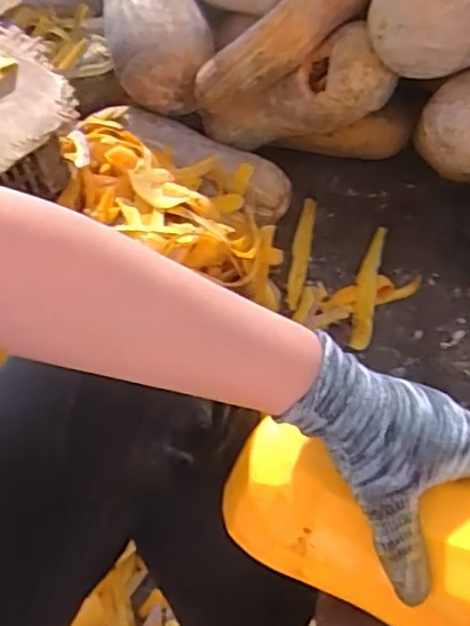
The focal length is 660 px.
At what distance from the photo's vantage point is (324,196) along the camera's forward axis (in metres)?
1.120

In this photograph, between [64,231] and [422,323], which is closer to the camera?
[64,231]

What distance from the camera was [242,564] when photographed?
481mm

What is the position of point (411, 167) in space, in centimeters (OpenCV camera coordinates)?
(30.9, -25.4, 113.9)

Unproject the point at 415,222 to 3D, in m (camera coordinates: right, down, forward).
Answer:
(0.297, -0.149, 1.073)

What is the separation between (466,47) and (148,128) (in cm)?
48.9

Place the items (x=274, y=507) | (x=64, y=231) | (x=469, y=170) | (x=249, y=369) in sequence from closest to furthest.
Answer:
(x=64, y=231) → (x=249, y=369) → (x=274, y=507) → (x=469, y=170)

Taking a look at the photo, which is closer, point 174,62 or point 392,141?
point 174,62

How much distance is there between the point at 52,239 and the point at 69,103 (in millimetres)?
573

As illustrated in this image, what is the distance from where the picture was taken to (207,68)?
0.977 metres

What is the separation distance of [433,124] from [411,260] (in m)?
0.212

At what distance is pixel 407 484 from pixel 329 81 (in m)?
0.748

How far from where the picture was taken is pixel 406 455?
1.178 ft

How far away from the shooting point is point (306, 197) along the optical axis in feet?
3.656

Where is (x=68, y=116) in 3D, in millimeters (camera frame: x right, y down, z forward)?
(-205, -243, 823)

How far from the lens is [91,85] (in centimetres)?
117.7

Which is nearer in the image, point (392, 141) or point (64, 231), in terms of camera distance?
point (64, 231)

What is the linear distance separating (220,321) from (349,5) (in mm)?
754

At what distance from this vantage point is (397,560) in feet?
1.142

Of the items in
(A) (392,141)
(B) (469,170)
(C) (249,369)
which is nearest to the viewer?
(C) (249,369)

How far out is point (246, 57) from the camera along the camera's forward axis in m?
0.938

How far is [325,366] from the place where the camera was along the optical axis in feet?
1.193

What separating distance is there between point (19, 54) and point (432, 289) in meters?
0.666
